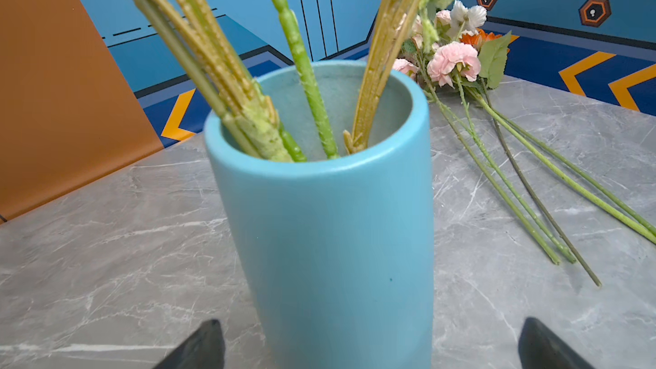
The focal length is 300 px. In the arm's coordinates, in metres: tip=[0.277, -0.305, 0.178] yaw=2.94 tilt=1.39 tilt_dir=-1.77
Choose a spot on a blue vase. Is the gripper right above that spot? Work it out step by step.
Blue vase: at (330, 223)
Going straight down, the gripper lands: below the image
Offset right in the image ≈ -0.008 m
Offset up in the image ≈ 0.011 m
Image right, in the arm's axes = (cos(yaw), sin(yaw)) = (cos(2.94), sin(2.94)) = (-0.980, 0.200)
Image up, in the arm's axes = (-sin(yaw), cos(yaw)) = (-0.200, -0.980)
Move = offset right × image right + offset up × image up = -0.008 × (-0.980, 0.200) + 0.011 × (-0.200, -0.980) = (0.006, -0.012) m
Target = tip + move = (0.277, -0.305) + (0.006, -0.012) = (0.283, -0.317) m
Distance to move = √(0.006² + (-0.012)²) = 0.013 m
Lined up (within 0.02 m)? 0.013 < 0.02, so yes
